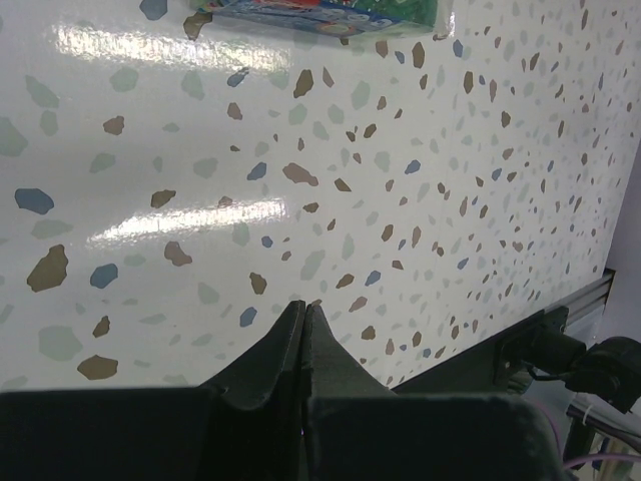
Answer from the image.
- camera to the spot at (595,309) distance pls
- 28.8 inches
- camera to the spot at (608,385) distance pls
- 18.6 inches
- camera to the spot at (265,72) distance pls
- 9.4 inches
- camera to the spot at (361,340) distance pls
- 14.2 inches
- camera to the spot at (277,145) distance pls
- 10.1 inches
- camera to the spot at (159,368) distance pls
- 9.9 inches
